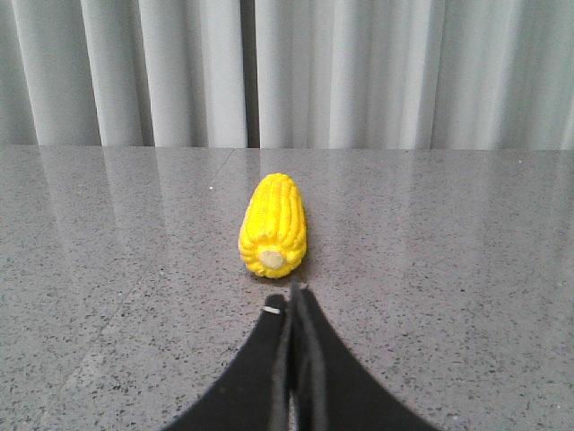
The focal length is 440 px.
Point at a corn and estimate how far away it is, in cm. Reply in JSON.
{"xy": [273, 224], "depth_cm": 31.8}
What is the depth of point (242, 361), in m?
0.081
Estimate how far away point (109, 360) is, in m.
0.250
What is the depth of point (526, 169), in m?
0.597
